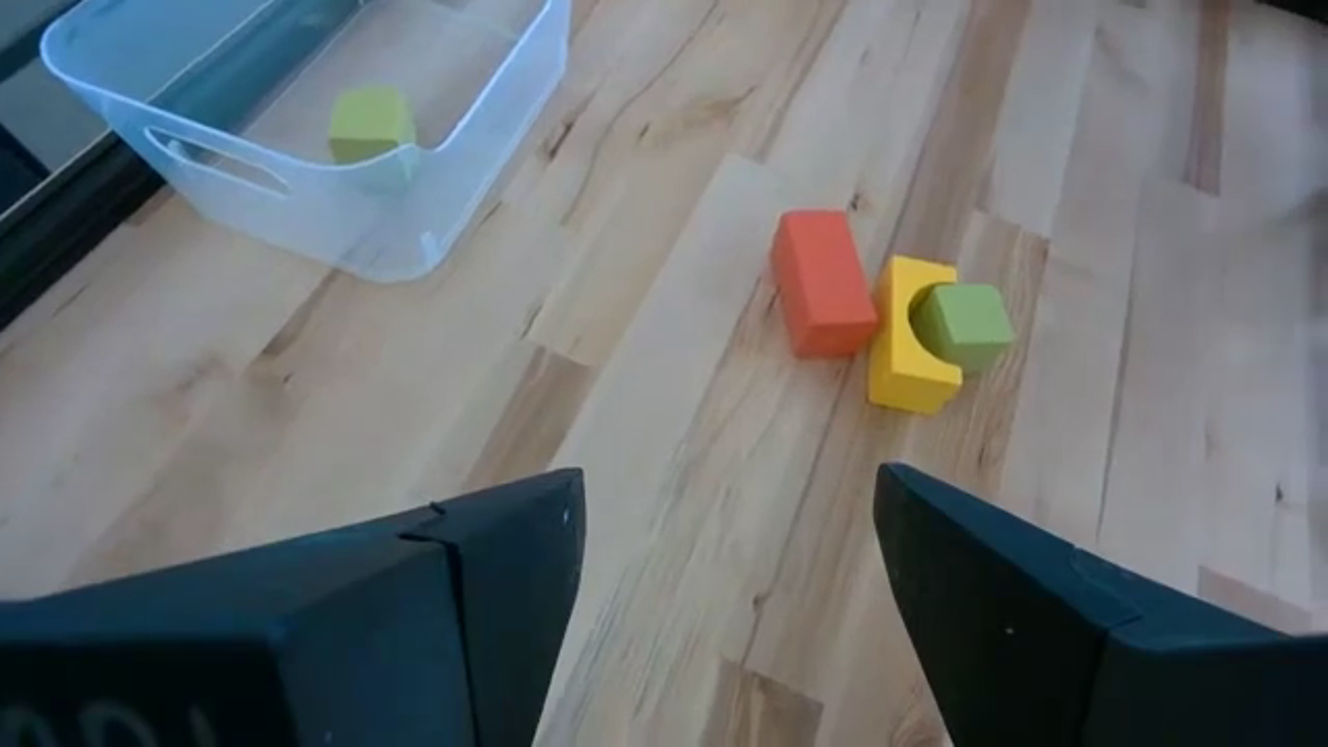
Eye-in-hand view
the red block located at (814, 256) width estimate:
36 mm
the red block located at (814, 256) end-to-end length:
67 mm
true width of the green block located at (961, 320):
40 mm
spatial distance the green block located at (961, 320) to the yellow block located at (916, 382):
36 mm
